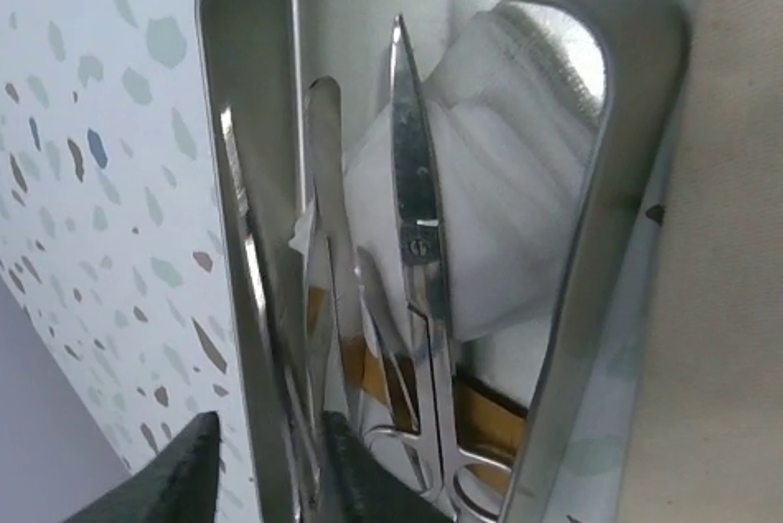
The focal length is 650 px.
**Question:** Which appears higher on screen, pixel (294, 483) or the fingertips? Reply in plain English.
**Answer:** The fingertips are higher in the photo.

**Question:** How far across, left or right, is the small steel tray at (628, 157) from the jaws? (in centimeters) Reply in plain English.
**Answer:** The left/right gap between the gripper fingers and the small steel tray at (628, 157) measures 6.0cm to the right.

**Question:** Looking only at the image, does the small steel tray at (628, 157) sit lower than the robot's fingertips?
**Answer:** No.

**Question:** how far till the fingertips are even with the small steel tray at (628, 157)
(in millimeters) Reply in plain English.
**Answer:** The along-axis distance from the fingertips to the small steel tray at (628, 157) works out to 6mm.

